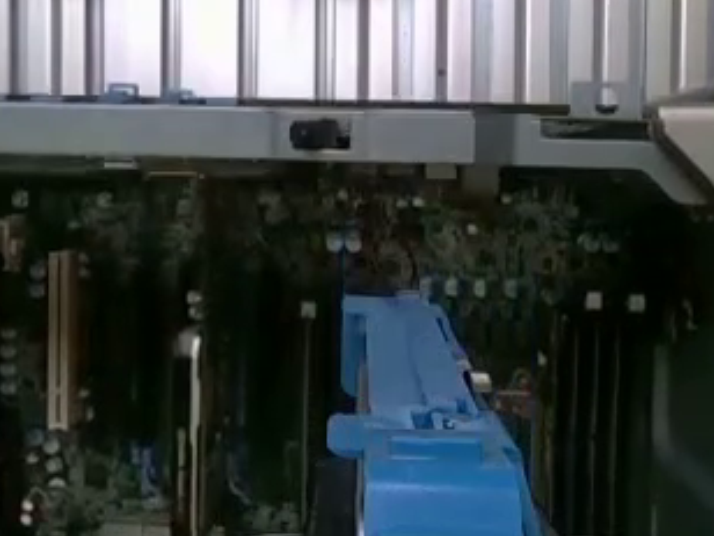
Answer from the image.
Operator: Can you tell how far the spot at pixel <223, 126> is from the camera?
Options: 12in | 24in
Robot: 12in
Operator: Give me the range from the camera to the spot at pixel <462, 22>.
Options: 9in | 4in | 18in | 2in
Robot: 18in
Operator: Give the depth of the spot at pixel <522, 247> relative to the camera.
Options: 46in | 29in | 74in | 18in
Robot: 18in
